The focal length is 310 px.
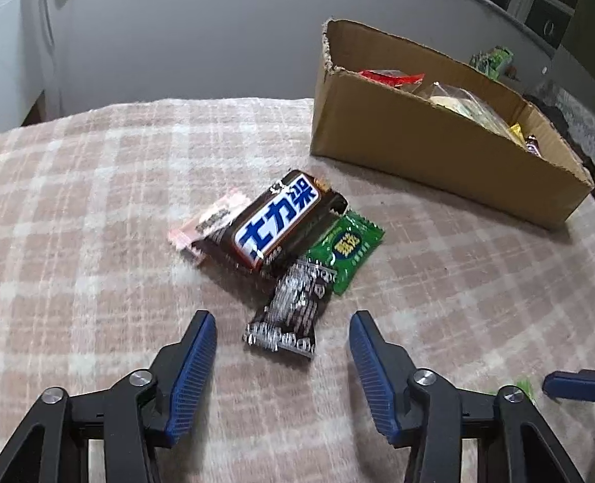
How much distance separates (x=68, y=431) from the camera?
5.3 centimetres

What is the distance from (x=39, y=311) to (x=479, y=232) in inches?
10.51

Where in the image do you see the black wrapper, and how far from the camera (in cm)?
(292,314), 12.4 cm

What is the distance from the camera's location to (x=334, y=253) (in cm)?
15.3

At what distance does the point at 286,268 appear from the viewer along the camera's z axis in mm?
140

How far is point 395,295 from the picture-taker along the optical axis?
15.3 centimetres

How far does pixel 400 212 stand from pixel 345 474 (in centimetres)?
15.0

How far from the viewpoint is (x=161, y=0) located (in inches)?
16.13

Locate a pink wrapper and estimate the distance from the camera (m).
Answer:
(208, 227), 0.148 m

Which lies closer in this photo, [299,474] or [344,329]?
[299,474]

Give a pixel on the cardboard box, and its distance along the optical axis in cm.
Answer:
(432, 143), 18.0 cm

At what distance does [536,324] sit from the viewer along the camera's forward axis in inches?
6.23

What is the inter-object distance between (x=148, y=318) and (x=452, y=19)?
91.8 centimetres

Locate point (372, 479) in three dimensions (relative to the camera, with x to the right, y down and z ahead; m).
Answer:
(0.030, 0.093, 0.094)

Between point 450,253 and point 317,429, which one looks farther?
point 450,253

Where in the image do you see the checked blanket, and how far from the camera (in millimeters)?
[34,224], 128 millimeters

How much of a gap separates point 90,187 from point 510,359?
0.26 metres

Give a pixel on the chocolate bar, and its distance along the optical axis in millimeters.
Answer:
[284, 219], 141 millimeters

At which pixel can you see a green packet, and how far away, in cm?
(346, 250), 15.6 cm

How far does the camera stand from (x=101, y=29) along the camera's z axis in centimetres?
40.4

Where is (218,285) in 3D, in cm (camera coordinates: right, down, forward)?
(-3.5, 2.0, 13.6)

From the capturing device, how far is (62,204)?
0.14 m
